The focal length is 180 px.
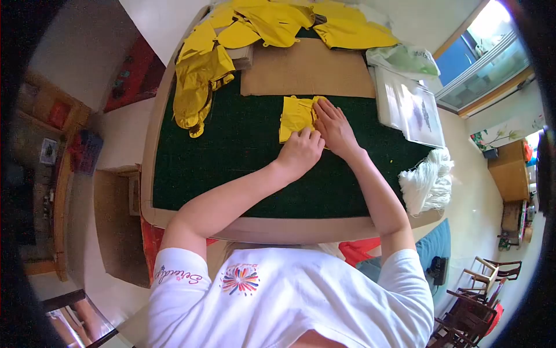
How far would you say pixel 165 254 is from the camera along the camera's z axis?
192 mm

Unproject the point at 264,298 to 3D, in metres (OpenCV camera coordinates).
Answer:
(-0.021, 0.179, 0.204)

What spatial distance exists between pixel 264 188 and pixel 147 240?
37.6cm

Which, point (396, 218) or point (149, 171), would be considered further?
point (149, 171)

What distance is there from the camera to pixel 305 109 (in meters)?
0.42

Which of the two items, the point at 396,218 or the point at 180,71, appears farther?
the point at 180,71

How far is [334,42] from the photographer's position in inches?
17.33

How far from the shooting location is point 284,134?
40.0 cm

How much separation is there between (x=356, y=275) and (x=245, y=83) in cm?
50.2

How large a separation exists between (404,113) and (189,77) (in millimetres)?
614

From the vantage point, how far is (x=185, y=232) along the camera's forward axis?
24.6cm

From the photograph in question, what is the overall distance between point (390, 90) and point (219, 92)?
1.613 feet

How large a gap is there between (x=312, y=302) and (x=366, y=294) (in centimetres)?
8.4

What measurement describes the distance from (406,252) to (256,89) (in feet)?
1.62

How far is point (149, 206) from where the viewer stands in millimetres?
373

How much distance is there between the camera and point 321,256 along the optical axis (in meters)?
0.32

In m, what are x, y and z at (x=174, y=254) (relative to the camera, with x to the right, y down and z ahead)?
(-0.147, 0.114, 0.197)

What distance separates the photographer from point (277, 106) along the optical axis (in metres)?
0.42

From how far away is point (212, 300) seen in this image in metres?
0.17

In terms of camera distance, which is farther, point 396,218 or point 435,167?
point 435,167

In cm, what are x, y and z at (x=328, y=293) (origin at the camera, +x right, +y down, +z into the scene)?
(7.5, 18.4, 21.8)
